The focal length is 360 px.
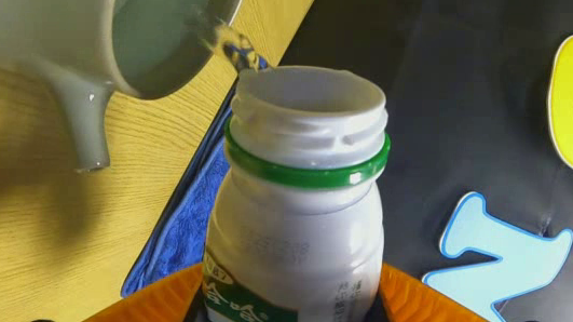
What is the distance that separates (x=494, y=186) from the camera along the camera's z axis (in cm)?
49.1

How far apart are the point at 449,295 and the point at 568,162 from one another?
345mm

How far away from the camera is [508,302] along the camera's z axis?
476 mm

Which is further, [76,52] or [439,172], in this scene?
[439,172]

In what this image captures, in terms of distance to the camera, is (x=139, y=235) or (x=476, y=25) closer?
(x=139, y=235)

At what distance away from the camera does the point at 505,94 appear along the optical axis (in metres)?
0.501

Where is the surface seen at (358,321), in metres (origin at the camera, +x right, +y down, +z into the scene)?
(0.025, 0.066, 0.108)

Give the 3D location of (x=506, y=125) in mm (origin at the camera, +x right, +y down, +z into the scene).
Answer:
(376, -55, 497)

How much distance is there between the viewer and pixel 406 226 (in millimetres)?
503

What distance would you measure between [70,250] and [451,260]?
1.697ft

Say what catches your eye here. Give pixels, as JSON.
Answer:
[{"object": "white water bottle", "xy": [295, 228]}]

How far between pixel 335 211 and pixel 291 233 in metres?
0.012

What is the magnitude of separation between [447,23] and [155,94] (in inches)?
23.92

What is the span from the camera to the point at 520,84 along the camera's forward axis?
49.9 centimetres

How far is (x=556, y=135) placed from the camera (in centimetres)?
48.0

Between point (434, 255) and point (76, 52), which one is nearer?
point (76, 52)

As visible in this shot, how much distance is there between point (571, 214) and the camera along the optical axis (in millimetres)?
475

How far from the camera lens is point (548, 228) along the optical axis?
478mm
